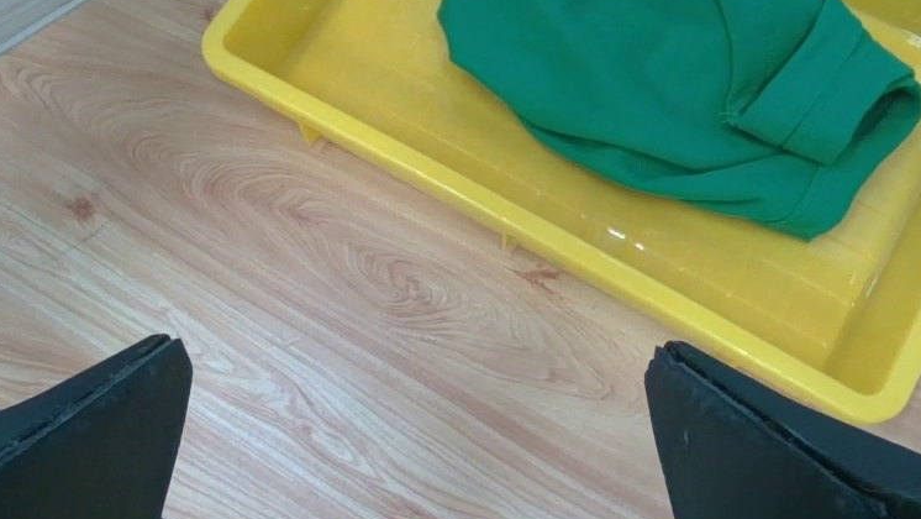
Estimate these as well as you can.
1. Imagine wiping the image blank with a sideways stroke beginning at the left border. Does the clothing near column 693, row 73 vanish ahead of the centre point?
No.
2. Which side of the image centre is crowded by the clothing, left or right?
Right.
